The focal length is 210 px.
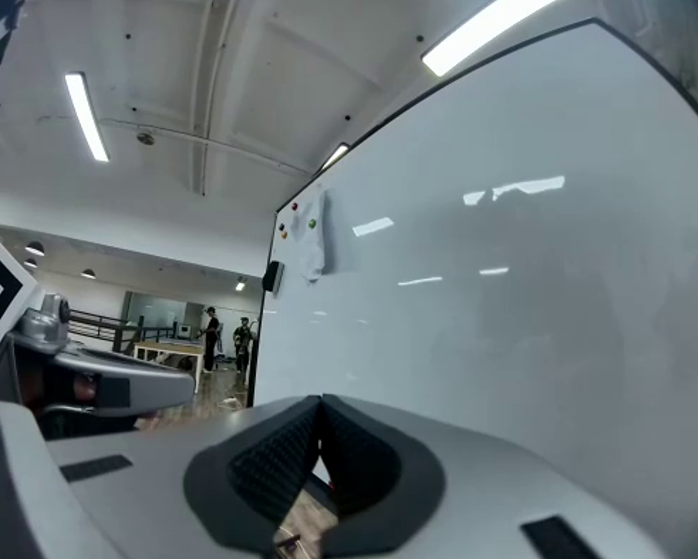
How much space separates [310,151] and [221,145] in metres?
1.122

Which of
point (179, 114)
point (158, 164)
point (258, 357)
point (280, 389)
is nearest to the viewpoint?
point (280, 389)

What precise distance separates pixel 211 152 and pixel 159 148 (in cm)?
80.7

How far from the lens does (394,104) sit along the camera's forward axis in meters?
1.896

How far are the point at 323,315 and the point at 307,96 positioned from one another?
243.3 centimetres

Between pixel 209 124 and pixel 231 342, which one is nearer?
pixel 209 124

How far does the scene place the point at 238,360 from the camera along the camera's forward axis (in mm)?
4242

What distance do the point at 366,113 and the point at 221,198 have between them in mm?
2712

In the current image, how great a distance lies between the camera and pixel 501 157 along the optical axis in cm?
29.7

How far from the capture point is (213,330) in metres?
4.332

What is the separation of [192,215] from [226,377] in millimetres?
3366

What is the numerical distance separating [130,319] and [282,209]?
5.933 meters

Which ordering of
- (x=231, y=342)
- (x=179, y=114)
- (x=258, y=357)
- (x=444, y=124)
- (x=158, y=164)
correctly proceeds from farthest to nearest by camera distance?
(x=231, y=342) > (x=158, y=164) > (x=179, y=114) > (x=258, y=357) > (x=444, y=124)

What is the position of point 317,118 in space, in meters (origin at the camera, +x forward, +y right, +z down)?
(2.122, -0.306, -1.839)

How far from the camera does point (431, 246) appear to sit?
36.2 cm

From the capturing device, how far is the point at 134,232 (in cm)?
232.0

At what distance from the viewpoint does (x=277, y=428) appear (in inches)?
2.56

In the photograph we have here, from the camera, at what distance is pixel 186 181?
2746 millimetres

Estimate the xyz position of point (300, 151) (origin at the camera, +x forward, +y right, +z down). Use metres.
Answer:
(2.555, -0.596, -1.698)

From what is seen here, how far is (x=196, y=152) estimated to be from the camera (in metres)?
2.279

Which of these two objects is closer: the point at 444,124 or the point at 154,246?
the point at 444,124

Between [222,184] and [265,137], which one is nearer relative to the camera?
[265,137]

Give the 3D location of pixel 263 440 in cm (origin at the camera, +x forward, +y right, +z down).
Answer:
(5.7, -2.7, 5.3)
